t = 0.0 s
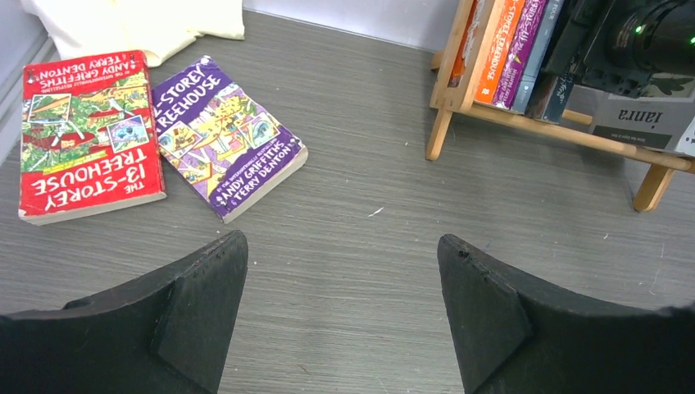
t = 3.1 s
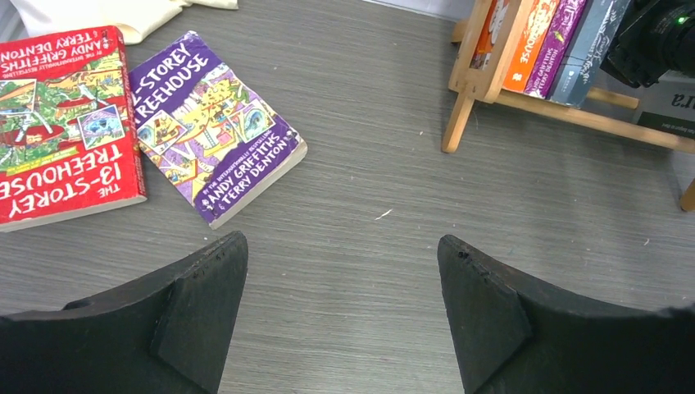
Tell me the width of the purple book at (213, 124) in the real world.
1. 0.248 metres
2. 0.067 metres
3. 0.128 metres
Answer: 3
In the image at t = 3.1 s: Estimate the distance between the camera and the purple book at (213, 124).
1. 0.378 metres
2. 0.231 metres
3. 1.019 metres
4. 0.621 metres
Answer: 1
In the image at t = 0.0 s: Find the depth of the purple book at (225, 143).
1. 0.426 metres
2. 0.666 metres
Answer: 1
